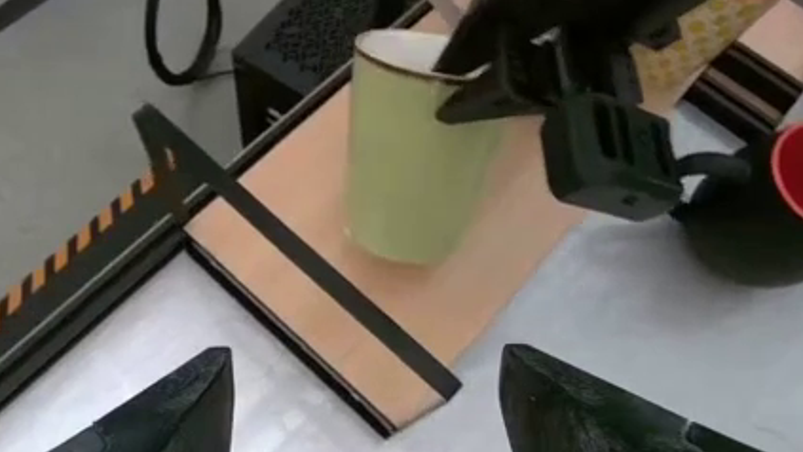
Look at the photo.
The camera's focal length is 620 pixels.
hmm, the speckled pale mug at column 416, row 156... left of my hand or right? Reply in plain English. In the photo, the speckled pale mug at column 416, row 156 is found to the right of the gripper.
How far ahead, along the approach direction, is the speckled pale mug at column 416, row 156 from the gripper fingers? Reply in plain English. The along-axis distance from the fingertips to the speckled pale mug at column 416, row 156 works out to 245 mm.
